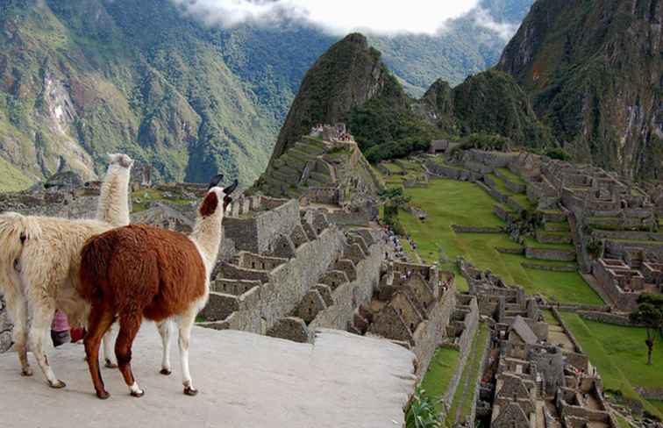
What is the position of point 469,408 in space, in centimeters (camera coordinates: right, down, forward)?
(359, 504, 1800)

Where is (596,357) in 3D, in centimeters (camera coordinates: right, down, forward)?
(1066, 576, 2788)

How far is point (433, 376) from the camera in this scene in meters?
17.9

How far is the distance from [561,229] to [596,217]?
2.37m

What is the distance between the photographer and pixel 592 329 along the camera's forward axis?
32031 mm

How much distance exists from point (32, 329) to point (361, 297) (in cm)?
1496

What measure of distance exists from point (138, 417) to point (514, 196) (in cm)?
5050

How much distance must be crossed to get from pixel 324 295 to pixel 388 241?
1386 centimetres

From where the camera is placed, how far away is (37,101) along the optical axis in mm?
79438

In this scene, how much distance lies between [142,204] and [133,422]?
16.6 metres

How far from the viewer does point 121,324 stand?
15.8ft

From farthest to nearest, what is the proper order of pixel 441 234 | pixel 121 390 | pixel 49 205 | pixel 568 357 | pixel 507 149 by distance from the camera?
pixel 507 149 → pixel 441 234 → pixel 568 357 → pixel 49 205 → pixel 121 390

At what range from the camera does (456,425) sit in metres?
16.2

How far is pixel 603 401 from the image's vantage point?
864 inches

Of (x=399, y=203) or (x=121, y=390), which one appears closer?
(x=121, y=390)

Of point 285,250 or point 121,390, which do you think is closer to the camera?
point 121,390

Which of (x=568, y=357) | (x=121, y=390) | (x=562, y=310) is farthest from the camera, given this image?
(x=562, y=310)

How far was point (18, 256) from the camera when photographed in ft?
16.4

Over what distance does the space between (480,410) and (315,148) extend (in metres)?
33.1

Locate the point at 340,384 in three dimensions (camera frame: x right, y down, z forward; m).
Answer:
(0.08, 1.43, 5.83)

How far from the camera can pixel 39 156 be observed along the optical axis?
69.8m

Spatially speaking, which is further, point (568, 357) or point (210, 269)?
point (568, 357)

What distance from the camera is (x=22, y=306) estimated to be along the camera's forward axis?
5117 millimetres
